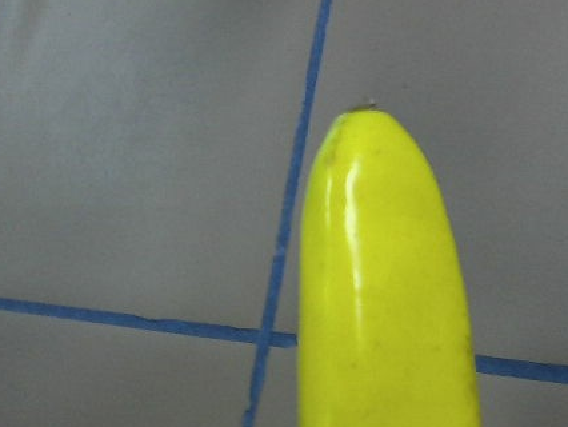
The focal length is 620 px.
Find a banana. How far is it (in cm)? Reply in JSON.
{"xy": [390, 414], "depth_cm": 11.6}
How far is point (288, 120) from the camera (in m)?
0.460
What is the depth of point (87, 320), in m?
0.477
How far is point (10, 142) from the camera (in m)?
0.572
